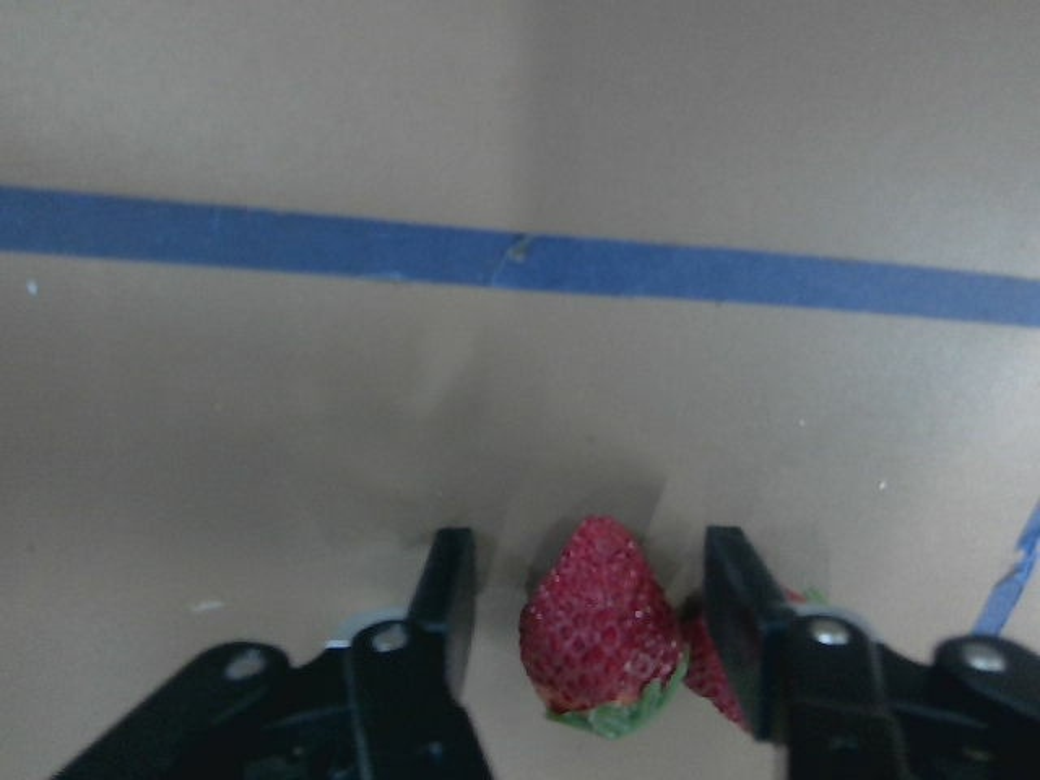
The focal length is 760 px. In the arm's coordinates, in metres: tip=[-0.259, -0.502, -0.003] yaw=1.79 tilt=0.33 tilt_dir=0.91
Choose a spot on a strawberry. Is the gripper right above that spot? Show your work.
Strawberry: at (602, 641)
Spot straight below the gripper: (587, 572)
Error right in the picture ≈ -0.002 m
Error up in the picture ≈ -0.001 m
Picture right, in the arm's axes = (cos(yaw), sin(yaw)) = (cos(1.79), sin(1.79)) = (-0.217, 0.976)
Picture up, in the arm's axes = (-sin(yaw), cos(yaw)) = (-0.976, -0.217)
Move = error right × picture right + error up × picture up = -0.002 × (-0.217, 0.976) + (-0.001) × (-0.976, -0.217) = (0.001, -0.002) m
New position = tip + move = (-0.259, -0.502) + (0.001, -0.002) = (-0.258, -0.504) m
Distance to move = √(0.001² + (-0.002)²) = 0.002 m
Lined up (within 0.02 m)? 0.002 < 0.02, so yes
